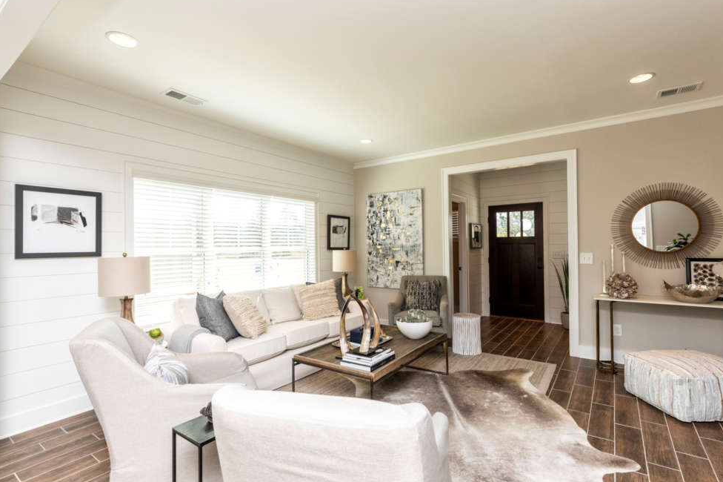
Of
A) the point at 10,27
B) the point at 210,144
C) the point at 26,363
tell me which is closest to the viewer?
the point at 10,27

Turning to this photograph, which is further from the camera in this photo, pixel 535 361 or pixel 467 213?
pixel 467 213

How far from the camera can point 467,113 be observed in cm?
375

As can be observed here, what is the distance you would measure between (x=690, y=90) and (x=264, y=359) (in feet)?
14.6

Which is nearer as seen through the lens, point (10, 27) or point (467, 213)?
point (10, 27)

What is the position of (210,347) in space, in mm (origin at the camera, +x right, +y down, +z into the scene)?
(-1130, 794, 2756)

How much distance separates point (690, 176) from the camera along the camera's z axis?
357 centimetres

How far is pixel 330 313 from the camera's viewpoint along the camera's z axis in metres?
4.22

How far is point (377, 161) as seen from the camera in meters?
5.66

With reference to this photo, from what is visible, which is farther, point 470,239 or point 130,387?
point 470,239

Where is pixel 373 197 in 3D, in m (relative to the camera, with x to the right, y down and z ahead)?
(0.19, -0.67, 5.71)

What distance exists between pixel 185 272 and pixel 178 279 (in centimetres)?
10

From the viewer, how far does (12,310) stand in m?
2.63

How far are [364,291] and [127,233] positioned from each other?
3412 mm

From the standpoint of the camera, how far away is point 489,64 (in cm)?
274

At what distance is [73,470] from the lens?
2.18 metres

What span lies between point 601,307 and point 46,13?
4945mm

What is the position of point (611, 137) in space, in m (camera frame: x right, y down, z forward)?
(2.68, -1.11, 3.92)

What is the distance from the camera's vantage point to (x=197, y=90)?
317 centimetres

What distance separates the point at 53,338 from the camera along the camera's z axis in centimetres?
282

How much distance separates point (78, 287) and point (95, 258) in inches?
10.0

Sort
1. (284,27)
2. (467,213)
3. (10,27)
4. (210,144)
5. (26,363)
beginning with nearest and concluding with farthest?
(10,27)
(284,27)
(26,363)
(210,144)
(467,213)

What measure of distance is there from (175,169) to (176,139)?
298 millimetres
